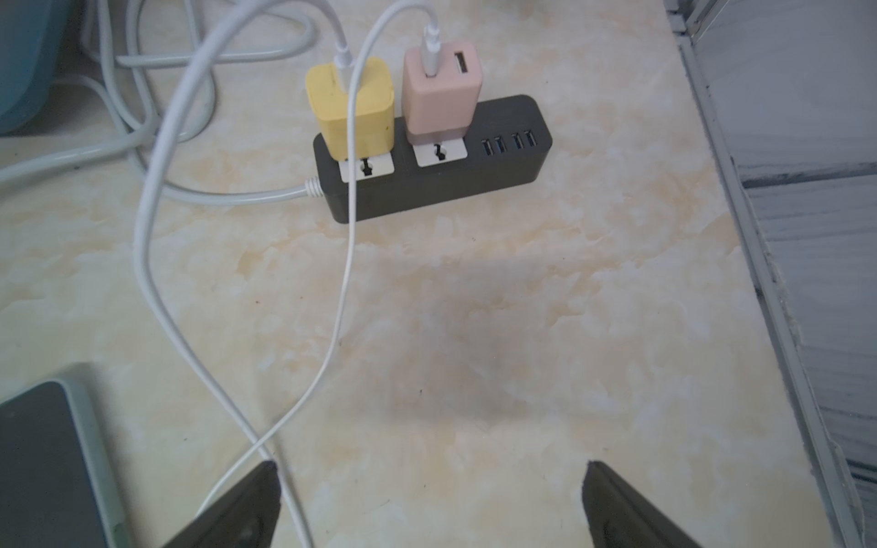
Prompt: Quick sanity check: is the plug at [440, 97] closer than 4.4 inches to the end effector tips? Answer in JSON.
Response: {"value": false}

